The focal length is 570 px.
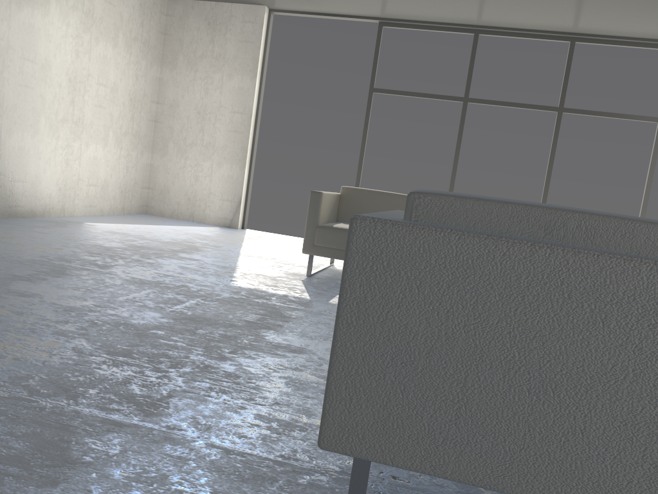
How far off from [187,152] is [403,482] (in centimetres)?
587

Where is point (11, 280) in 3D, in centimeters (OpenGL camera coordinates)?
(-147, -16, -264)

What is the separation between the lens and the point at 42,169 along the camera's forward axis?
5026 millimetres

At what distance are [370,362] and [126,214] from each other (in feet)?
19.5

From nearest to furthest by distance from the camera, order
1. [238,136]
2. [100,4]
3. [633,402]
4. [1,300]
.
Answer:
[633,402] < [1,300] < [100,4] < [238,136]

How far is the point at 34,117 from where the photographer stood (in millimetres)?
4841

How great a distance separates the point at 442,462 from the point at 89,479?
689 millimetres

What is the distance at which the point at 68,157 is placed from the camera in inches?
210

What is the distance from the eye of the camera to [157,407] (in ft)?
4.92

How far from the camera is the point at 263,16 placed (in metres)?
6.31

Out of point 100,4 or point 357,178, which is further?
point 357,178

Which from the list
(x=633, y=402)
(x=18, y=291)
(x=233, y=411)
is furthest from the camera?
(x=18, y=291)

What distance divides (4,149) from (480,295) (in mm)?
4696

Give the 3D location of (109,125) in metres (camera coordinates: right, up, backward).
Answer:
(-2.26, 1.25, -5.87)

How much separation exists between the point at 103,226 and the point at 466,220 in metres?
4.68

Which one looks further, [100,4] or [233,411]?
[100,4]

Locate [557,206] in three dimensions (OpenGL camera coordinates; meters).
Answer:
(0.41, 0.07, -1.02)

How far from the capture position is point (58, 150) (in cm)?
520

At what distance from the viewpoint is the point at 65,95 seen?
203 inches

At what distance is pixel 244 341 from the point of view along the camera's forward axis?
7.21 feet

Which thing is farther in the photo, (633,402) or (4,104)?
(4,104)

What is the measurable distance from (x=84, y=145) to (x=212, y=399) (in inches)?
183

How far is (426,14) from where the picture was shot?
5821 millimetres
